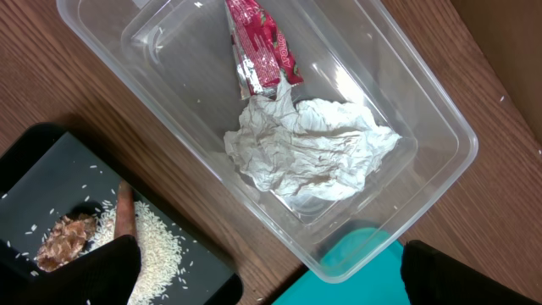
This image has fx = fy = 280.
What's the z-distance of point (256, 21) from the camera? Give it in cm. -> 26.8
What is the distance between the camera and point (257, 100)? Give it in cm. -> 29.1
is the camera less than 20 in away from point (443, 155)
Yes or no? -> Yes.
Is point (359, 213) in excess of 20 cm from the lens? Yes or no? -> Yes.
